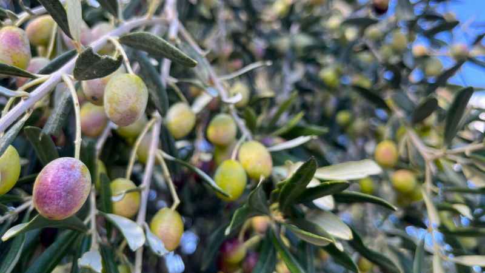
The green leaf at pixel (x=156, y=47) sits 26.6cm from the camera.
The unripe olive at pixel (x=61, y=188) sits 23.1cm from the camera.
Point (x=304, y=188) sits 28.5cm from the camera.
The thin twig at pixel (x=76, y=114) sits 23.8cm from the camera.
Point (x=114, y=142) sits 35.4cm from the camera.
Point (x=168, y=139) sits 33.8cm from the camera.
